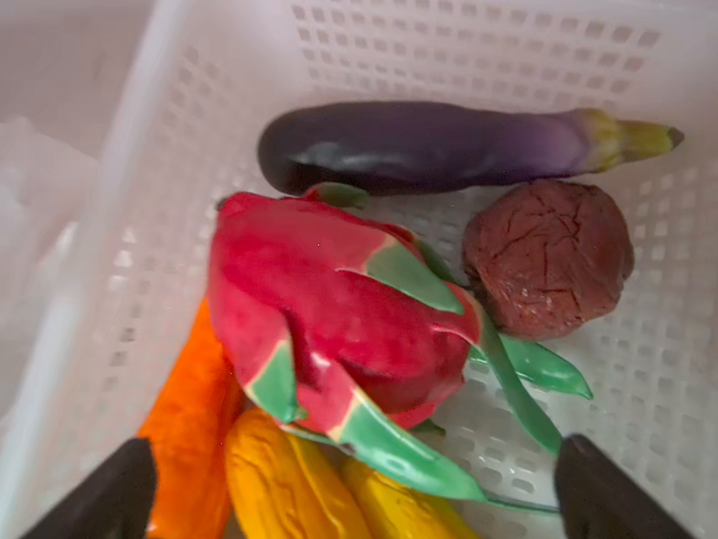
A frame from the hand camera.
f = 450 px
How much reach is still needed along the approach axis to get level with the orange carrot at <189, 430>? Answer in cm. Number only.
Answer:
8
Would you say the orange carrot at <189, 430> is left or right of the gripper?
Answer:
left
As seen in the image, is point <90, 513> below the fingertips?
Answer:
yes
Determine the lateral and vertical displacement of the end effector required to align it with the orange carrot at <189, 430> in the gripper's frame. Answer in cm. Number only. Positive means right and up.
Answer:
-7, -9
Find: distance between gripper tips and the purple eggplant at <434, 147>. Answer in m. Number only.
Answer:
0.16
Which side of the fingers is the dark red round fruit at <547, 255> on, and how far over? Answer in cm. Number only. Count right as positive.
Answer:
8
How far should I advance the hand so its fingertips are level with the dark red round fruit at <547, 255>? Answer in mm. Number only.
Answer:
101
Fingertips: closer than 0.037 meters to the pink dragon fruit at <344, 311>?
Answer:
no
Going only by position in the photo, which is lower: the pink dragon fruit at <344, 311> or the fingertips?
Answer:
the fingertips
